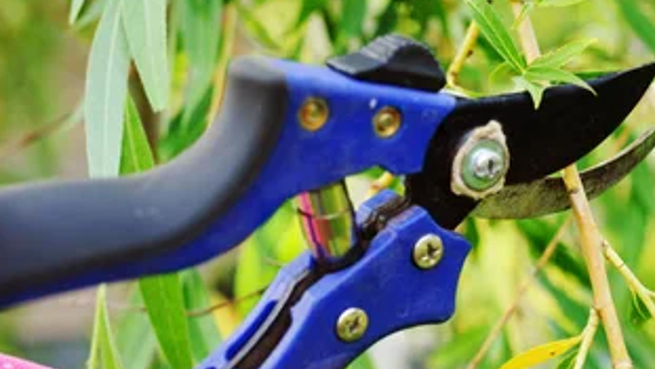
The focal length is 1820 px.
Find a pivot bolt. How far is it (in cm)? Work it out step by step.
Position in the image: (481, 163)
Opposite edges: (468, 197), (495, 123)
Apparent size = sqrt((495 - 468)^2 + (197 - 123)^2) = 79 px
True size ≈ 1.6 cm
Distance from the camera = focal length * true size / apparent size = 1820 * 1.6 / 79 = 36.9 cm
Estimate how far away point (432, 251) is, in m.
0.360
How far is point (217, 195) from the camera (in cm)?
32.9
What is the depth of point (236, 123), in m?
0.333
